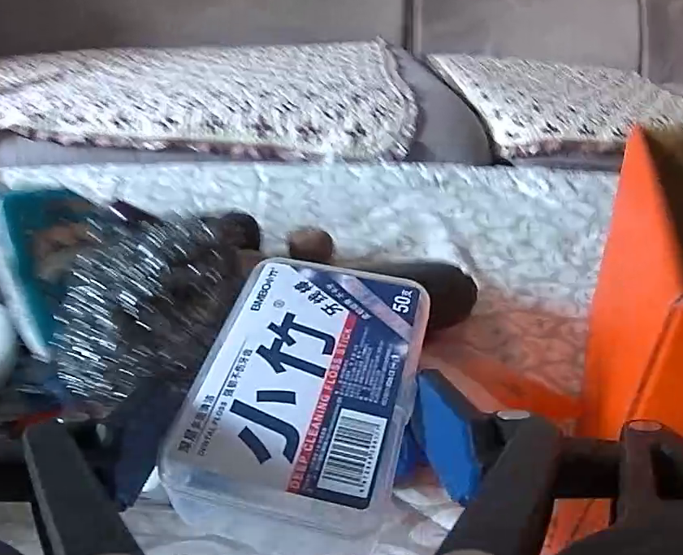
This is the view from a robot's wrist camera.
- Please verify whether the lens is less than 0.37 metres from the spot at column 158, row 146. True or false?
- False
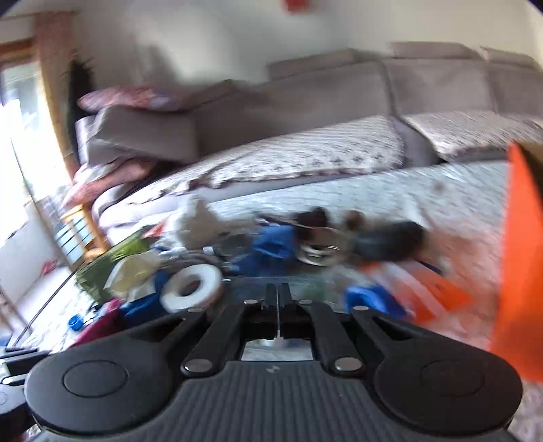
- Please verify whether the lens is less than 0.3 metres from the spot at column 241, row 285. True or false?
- True
